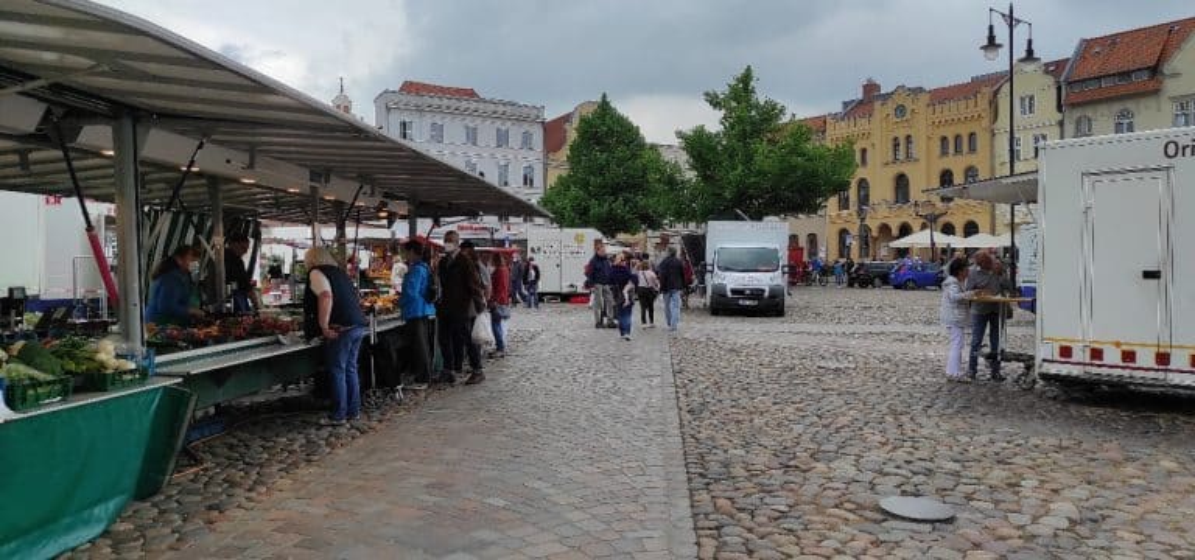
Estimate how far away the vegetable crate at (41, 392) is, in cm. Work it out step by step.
Opposite edges: (3, 394), (71, 392)
True size ≈ 34.4 cm
Size in pixels = √((71 - 3)² + (394 - 392)²) = 68 px
Focal length ≈ 910 px
Depth = focal length · true size / size in pixels = 910 · 34.4 / 68 = 460.4 cm
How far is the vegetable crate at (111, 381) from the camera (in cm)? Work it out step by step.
Opposite edges: (82, 383), (148, 375)
True size ≈ 38.8 cm
Size in pixels = √((148 - 82)² + (383 - 375)²) = 66 px
Depth = focal length · true size / size in pixels = 910 · 38.8 / 66 = 535.0 cm
